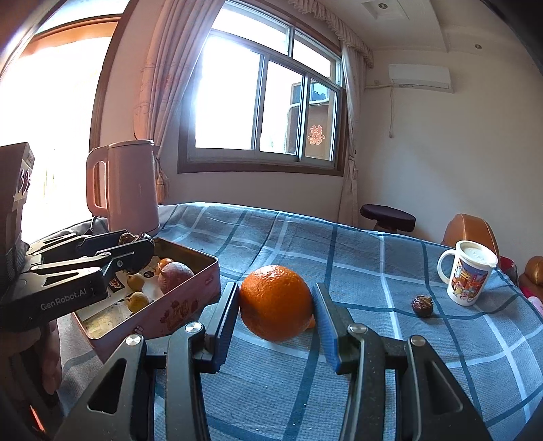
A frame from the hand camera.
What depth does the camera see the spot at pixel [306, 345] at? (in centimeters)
The depth is 20.1cm.
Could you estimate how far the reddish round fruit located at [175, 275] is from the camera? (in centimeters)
Around 22.6cm.
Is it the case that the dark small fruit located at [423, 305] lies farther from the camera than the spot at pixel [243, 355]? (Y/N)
Y
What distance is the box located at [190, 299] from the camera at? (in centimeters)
Approximately 22.1cm.
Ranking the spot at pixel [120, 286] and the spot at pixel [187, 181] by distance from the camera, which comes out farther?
The spot at pixel [187, 181] is further.
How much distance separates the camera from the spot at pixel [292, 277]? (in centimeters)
It's 11.3cm away.
